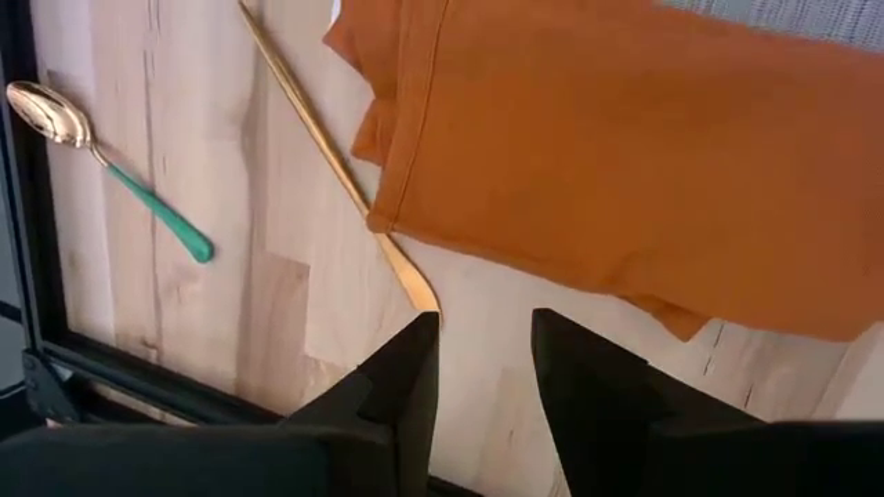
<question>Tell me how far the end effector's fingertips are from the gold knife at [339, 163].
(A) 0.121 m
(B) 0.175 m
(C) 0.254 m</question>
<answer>(B) 0.175 m</answer>
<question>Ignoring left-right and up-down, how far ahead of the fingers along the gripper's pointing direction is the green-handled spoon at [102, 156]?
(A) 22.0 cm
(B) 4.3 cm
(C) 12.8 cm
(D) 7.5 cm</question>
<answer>(A) 22.0 cm</answer>
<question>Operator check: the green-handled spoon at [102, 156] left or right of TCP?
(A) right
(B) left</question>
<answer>(B) left</answer>
